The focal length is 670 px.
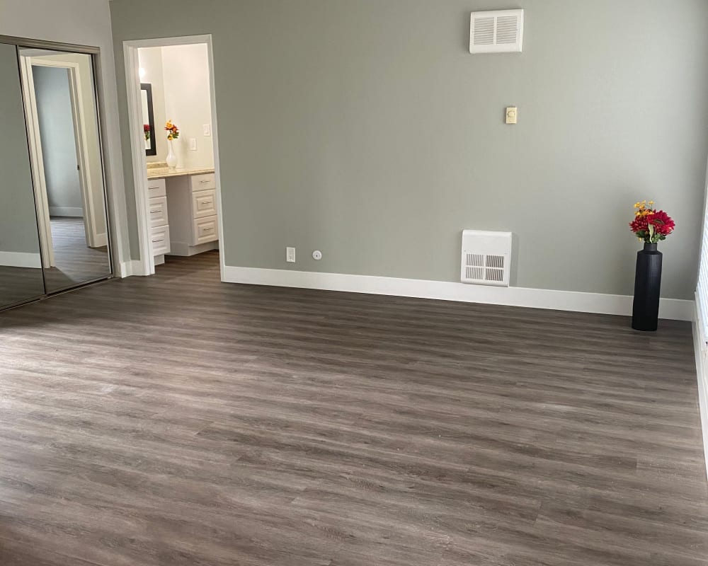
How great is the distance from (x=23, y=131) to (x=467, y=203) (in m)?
3.56

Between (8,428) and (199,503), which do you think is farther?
(8,428)

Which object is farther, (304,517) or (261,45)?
(261,45)

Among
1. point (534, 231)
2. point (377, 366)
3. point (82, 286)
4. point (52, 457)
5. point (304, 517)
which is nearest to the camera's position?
point (304, 517)

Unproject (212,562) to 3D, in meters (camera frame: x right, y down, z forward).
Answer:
(-0.46, 0.90, 2.17)

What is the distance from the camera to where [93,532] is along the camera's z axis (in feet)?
7.67

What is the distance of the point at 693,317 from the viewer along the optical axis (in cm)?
468

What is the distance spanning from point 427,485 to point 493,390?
1098 millimetres

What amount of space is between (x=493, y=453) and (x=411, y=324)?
2.00 metres

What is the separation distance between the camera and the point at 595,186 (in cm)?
493

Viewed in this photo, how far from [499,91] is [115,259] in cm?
384

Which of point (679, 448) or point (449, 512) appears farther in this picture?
point (679, 448)

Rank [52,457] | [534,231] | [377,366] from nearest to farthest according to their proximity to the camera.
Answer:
1. [52,457]
2. [377,366]
3. [534,231]

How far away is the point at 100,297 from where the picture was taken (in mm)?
5715

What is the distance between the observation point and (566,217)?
16.6 ft

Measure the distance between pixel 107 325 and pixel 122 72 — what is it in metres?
2.63

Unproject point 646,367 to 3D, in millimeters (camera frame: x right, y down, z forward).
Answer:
(1709, 494, 3936)

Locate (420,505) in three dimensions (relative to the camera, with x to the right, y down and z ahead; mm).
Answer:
(248, 824, 2496)

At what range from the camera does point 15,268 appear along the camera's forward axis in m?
5.41

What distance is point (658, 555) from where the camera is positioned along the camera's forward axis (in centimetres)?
218

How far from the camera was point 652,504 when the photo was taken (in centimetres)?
248

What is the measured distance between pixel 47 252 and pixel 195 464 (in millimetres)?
3567

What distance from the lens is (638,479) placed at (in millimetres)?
2674
